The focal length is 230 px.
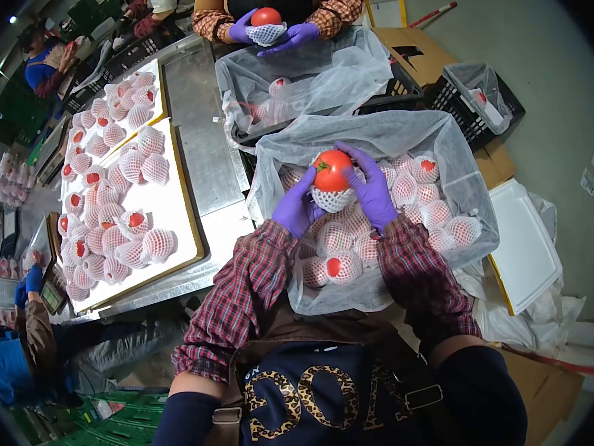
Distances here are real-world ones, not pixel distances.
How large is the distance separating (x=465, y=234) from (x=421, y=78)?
965 mm

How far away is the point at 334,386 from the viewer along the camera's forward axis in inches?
6.98

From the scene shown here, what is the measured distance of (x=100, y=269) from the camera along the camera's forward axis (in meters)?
0.464

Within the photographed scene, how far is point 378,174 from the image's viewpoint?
332 mm

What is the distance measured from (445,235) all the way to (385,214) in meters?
0.223

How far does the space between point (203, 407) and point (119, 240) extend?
0.513m

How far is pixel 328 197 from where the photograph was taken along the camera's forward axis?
355 millimetres

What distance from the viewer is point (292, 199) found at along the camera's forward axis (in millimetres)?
348

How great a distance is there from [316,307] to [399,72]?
616mm

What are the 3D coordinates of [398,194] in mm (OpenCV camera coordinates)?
(278, -79, 581)

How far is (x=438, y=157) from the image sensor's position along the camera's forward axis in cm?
48.6

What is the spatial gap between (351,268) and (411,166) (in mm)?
342

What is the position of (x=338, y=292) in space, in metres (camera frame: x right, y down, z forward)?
(0.073, 0.120, 0.379)

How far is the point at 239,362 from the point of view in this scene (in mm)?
236

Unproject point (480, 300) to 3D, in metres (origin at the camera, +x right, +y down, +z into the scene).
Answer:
(1.274, 0.526, 1.122)

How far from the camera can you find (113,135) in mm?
565

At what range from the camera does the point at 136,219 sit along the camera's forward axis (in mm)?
475
